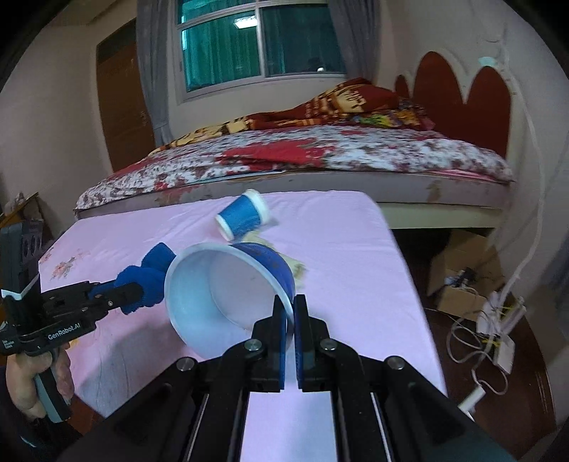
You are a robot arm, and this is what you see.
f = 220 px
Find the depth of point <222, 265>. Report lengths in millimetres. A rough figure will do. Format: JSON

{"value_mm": 143}

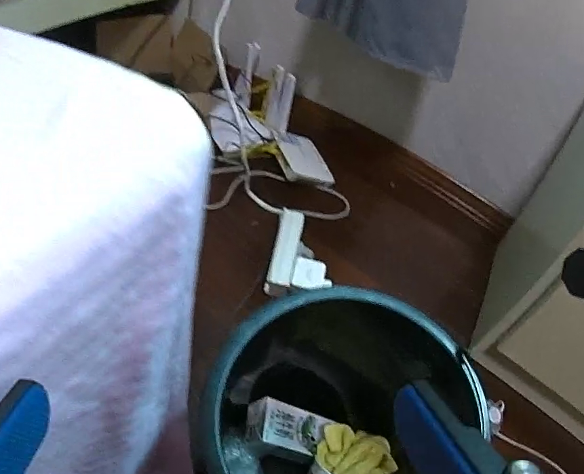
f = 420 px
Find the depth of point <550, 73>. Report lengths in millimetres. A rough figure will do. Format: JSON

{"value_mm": 649}

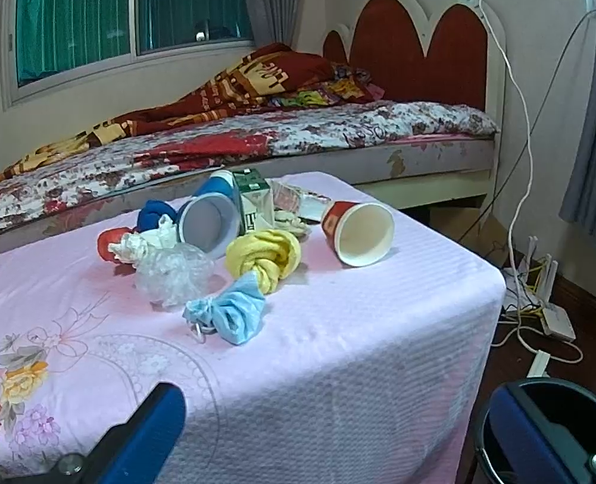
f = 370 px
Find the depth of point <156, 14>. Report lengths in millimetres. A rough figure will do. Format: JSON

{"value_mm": 1818}

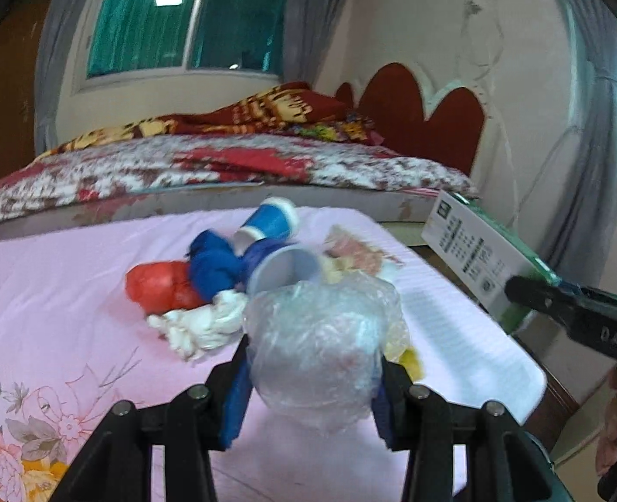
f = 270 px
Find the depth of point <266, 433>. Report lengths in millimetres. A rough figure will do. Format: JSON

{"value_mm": 160}

